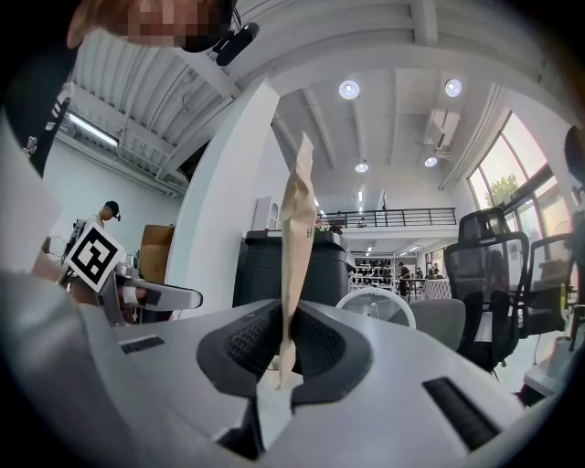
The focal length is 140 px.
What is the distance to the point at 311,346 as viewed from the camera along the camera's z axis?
0.079 metres

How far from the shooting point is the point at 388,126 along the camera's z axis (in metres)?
3.430

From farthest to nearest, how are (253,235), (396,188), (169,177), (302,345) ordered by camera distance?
(396,188) > (169,177) > (253,235) > (302,345)

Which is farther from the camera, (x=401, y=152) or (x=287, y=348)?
(x=401, y=152)

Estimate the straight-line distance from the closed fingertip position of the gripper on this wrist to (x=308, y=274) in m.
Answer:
0.470

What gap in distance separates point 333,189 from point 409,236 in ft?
12.650

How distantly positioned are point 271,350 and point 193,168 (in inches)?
121.61

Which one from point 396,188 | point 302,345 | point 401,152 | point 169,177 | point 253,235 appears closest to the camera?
point 302,345

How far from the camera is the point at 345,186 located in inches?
235.56

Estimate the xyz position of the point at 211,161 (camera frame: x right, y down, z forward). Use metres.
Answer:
(-0.379, -0.339, 0.566)

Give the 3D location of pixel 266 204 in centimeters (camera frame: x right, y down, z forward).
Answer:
(-37.7, -42.8, 208.8)

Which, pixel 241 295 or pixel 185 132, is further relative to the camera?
pixel 185 132

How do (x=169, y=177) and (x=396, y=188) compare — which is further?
(x=396, y=188)

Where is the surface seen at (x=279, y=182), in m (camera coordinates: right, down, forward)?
(-0.247, -1.054, 2.826)

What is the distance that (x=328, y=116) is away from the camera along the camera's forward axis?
3.802 meters

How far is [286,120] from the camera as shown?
421.2cm

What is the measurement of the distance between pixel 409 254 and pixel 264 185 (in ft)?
21.906

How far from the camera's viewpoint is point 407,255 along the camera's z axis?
201.85 inches

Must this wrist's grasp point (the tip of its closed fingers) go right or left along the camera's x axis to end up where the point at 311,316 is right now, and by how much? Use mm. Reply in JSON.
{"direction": "right", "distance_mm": 21}

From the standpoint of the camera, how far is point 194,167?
215.9 cm

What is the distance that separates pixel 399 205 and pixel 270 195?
5510 millimetres

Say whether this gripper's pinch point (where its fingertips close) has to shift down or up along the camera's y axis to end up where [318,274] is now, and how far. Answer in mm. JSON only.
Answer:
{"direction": "down", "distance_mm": 122}

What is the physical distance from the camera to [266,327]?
8.4 centimetres

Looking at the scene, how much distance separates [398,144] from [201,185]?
6424 mm

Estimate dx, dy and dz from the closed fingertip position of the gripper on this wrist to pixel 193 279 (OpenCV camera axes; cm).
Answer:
(-35.0, 12.1, 32.4)

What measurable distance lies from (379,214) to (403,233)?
1275 millimetres

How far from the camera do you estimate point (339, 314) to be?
0.079 metres
